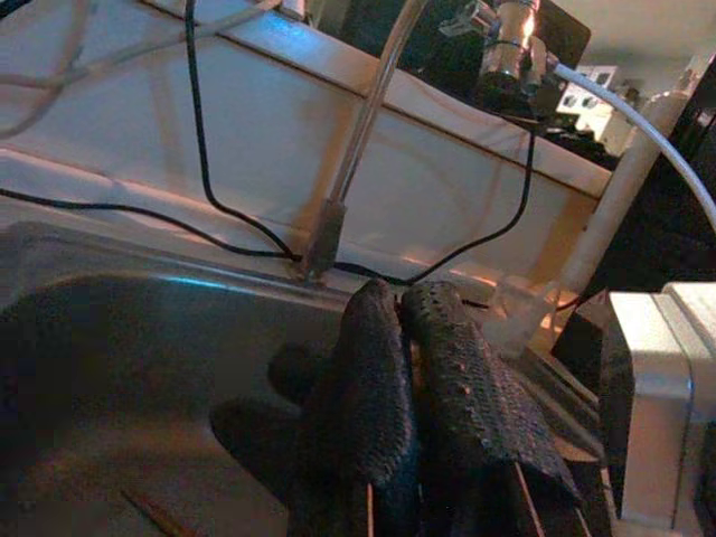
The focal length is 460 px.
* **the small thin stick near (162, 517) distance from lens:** 37.2 cm
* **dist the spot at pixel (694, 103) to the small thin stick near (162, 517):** 65.7 cm
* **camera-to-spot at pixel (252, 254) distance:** 47.3 cm
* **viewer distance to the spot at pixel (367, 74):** 44.5 cm
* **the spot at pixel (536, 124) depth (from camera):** 50.5 cm
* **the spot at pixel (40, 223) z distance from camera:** 36.3 cm
